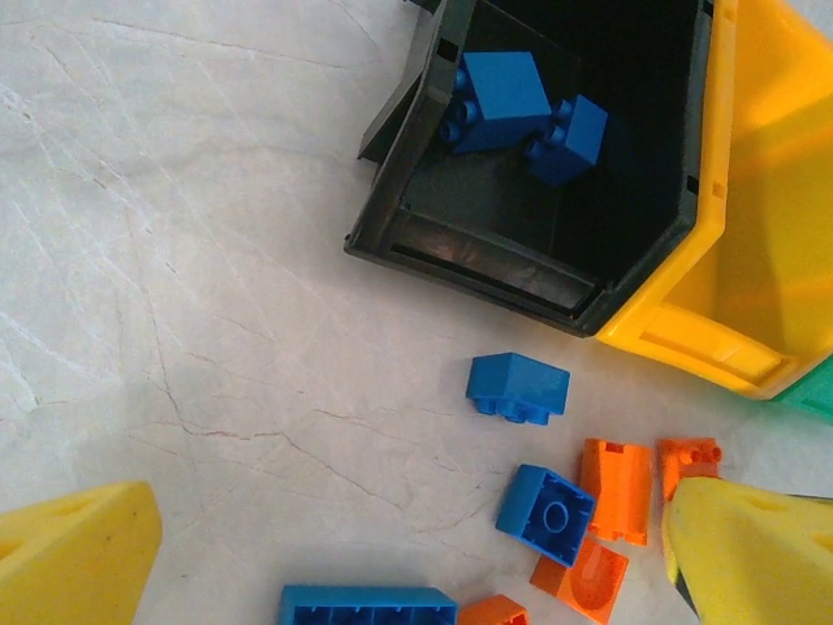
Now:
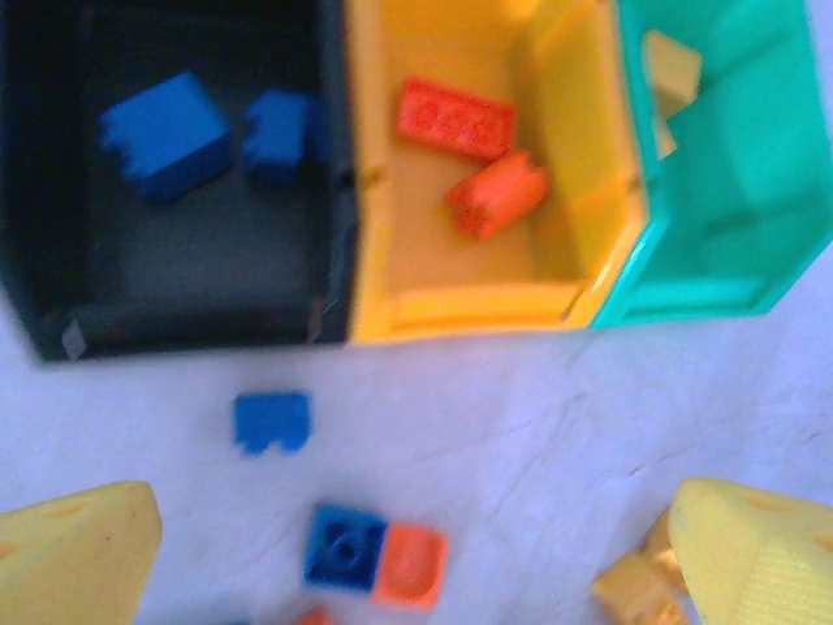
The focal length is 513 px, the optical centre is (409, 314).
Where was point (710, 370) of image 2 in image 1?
[823, 477]
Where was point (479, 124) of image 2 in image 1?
hidden
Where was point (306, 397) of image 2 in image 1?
[563, 372]
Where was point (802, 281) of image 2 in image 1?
out of view
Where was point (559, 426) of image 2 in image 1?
hidden
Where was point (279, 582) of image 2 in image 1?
[463, 557]
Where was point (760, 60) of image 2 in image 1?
out of view
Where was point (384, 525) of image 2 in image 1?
[587, 523]
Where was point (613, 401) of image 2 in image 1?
[751, 477]
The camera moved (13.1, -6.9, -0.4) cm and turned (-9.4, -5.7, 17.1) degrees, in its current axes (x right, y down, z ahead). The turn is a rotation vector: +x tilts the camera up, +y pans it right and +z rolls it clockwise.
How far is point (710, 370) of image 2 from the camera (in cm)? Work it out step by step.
Match in image 1: (823, 477)
Lens distortion: small
With the camera's turn undone = (823, 477) rotated by (9.4, 5.7, -17.1) degrees = (925, 256)
Shift in x = 925 − 710 = 215 px
Pixels from centre = 925 − 409 = 516 px
Depth = (focal length × move right − pixels from centre × move ahead) ÷ shift = (513 × 13.1 − 516 × (-0.4)) ÷ 215 = (6720.3 − (-206.4)) ÷ 215 = 6926.7 ÷ 215 = 32.2 cm
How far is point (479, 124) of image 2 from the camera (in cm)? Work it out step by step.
Match in image 1: hidden, so can't triangulate
Depth by eye ≈ 27.0 cm
